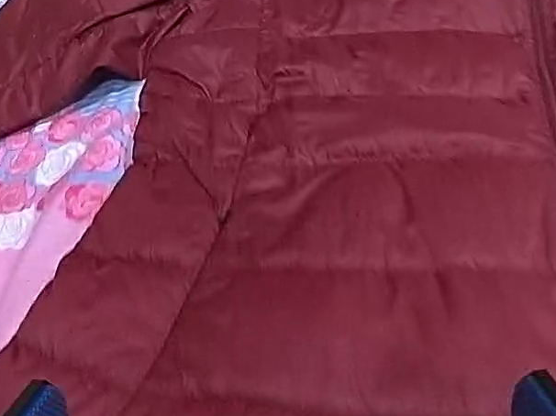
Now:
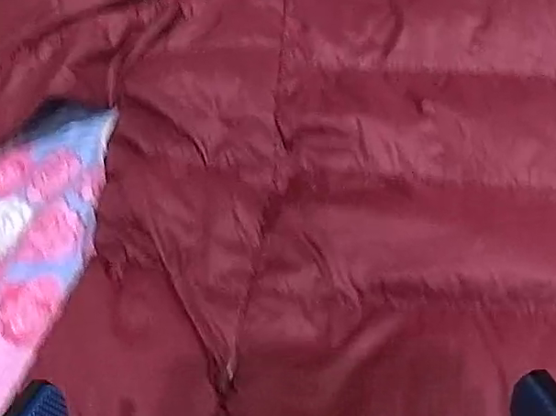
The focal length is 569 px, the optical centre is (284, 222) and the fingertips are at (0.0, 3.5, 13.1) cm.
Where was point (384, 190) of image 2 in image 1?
[330, 102]
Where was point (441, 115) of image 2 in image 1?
[369, 57]
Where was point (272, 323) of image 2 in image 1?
[254, 180]
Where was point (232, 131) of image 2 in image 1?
[227, 80]
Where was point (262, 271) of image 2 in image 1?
[249, 153]
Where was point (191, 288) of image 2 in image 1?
[202, 167]
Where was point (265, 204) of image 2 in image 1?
[251, 119]
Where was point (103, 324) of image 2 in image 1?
[141, 196]
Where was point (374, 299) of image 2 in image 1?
[322, 160]
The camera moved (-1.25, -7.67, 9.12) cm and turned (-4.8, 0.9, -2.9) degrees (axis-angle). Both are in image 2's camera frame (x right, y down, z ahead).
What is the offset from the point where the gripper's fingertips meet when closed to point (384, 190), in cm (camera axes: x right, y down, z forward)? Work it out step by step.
Same point in image 1: (330, 102)
Lens distortion: small
With the camera's turn undone = (330, 102) rotated by (4.8, -0.9, 2.9) degrees = (329, 54)
Parallax in y = 54 - 190 = -136 px
Pixels from centre = 54 - 222 = -168 px
Depth = (focal length * move down - pixels from centre * move ahead) / parallax = (569 * (-7.67) - (-168) * 9.12) / (-136) = (-4364.23 - (-1532.16)) / (-136) = -2832.07 / (-136) = 20.8 cm
Right of the camera = (x - centre x) * depth / focal length = (384 - 284) * 20.8 / 569 = 3.7 cm
Down from the camera = (y - centre y) * depth / focal length = (190 - 222) * 20.8 / 569 = -1.2 cm
Offset = (right, down, depth) - fingertips = (3.7, -1.2, 20.8) - (0.0, 3.5, 13.1) = (3.7, -4.7, 7.7) cm
Between the fingers? no
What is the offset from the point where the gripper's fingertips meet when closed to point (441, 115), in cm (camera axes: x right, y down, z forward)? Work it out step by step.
Same point in image 1: (369, 57)
Lens distortion: small
With the camera's turn undone = (369, 57) rotated by (4.8, -0.9, 2.9) degrees = (372, 9)
Parallax in y = 9 - 115 = -106 px
Pixels from centre = 9 - 222 = -213 px
Depth = (focal length * move down - pixels from centre * move ahead) / parallax = (569 * (-7.67) - (-213) * 9.12) / (-106) = (-4364.23 - (-1942.56)) / (-106) = -2421.67 / (-106) = 22.8 cm
Right of the camera ~ 6.5 cm
Down from the camera ~ -4.5 cm
Offset = (right, down, depth) - fingertips = (6.5, -4.5, 22.8) - (0.0, 3.5, 13.1) = (6.5, -8.0, 9.7) cm
Between the fingers? no
